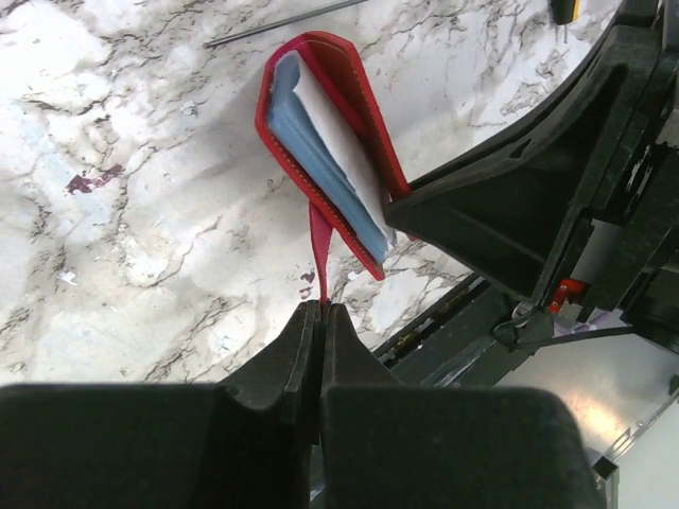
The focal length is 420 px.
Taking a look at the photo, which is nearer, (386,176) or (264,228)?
(386,176)

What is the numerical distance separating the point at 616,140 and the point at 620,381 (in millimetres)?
639

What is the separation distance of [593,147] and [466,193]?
5.3 cm

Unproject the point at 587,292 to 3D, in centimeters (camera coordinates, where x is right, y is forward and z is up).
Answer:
(9.0, 15.2, -1.2)

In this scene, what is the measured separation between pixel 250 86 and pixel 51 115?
0.089 meters

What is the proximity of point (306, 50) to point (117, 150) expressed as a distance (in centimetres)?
9.9

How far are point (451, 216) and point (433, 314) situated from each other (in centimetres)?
18.0

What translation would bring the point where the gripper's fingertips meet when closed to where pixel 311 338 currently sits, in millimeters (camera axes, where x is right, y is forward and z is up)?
(-1, -44, -1)

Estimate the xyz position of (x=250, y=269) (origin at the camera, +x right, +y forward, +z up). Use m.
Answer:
(-0.055, 0.249, -0.006)

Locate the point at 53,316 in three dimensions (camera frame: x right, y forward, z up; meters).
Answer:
(-0.144, 0.204, -0.028)

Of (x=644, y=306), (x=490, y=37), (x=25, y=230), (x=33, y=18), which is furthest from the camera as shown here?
(x=644, y=306)

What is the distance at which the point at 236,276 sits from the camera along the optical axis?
246 mm

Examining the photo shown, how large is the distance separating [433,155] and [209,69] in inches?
6.07

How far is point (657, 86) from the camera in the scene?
0.342 feet

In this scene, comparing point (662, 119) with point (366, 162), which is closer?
point (662, 119)

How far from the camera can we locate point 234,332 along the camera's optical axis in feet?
0.850

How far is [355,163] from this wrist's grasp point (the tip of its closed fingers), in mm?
76

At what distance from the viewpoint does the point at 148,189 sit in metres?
0.204

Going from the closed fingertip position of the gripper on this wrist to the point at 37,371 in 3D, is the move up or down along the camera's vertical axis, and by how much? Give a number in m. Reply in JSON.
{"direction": "down", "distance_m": 0.038}

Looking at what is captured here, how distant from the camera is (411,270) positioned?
31.6 cm

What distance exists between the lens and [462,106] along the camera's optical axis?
0.282 m

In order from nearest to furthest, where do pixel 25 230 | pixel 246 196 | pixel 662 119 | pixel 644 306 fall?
pixel 662 119
pixel 25 230
pixel 246 196
pixel 644 306

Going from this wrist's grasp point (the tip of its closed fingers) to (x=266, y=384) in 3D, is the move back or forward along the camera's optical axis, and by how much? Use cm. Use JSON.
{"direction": "back", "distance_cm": 7.3}

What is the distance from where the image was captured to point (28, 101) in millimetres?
169

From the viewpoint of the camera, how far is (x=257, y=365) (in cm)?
8.8

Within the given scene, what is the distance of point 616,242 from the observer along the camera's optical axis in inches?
5.18

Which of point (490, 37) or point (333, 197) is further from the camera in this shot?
point (490, 37)
